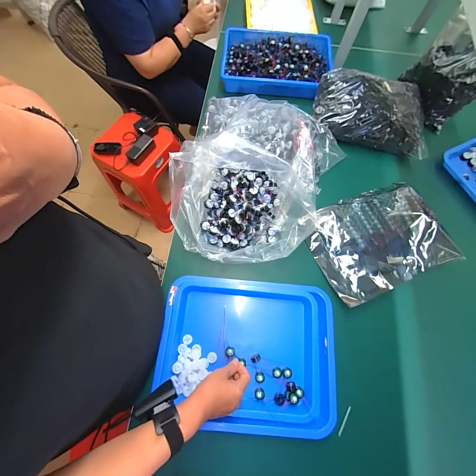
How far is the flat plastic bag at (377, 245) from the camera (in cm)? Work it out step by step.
Edge pixels: (319, 267), (434, 216)
Actual span ≈ 32.6 cm
Span in pixels = √((434 − 319)² + (267 − 216)²) = 126 px
Focal length ≈ 230 px
Depth = focal length × actual span / span in pixels = 230 × 32.6 / 126 = 59.5 cm
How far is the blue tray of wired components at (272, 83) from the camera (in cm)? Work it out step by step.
Edge pixels: (221, 60), (332, 68)
Actual span ≈ 38.0 cm
Span in pixels = √((332 − 221)² + (68 − 60)²) = 111 px
Depth = focal length × actual span / span in pixels = 230 × 38.0 / 111 = 78.7 cm
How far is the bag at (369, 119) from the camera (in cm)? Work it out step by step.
Edge pixels: (314, 97), (423, 124)
Actual span ≈ 33.8 cm
Span in pixels = √((423 − 314)² + (124 − 97)²) = 112 px
Depth = focal length × actual span / span in pixels = 230 × 33.8 / 112 = 69.4 cm
